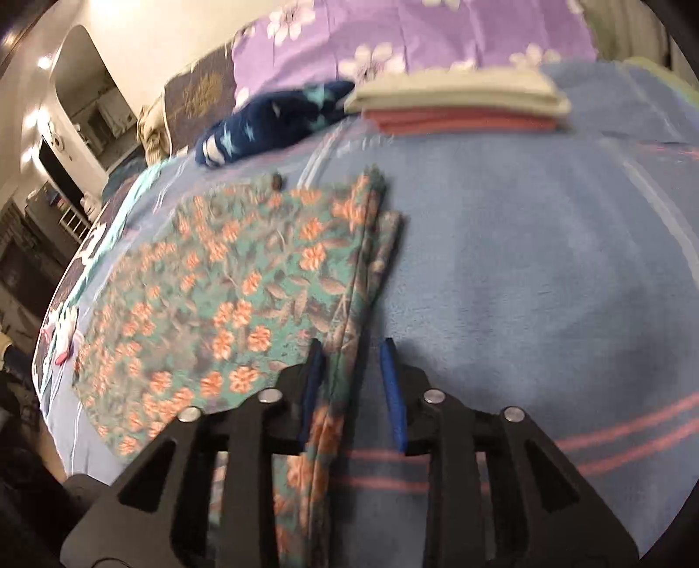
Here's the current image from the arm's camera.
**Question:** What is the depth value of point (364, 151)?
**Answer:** The camera is 254 millimeters from point (364, 151).

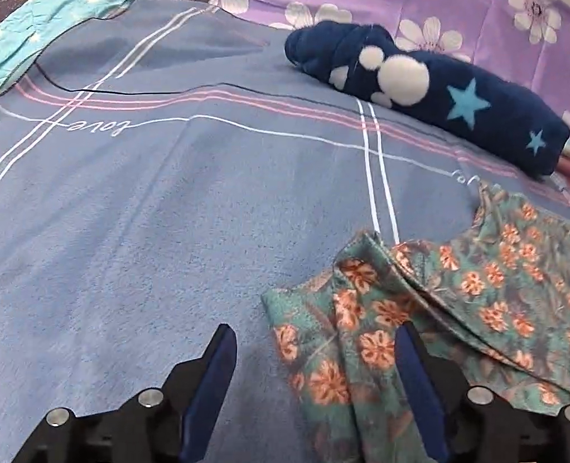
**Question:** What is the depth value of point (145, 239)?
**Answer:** The camera is 180 millimeters from point (145, 239).

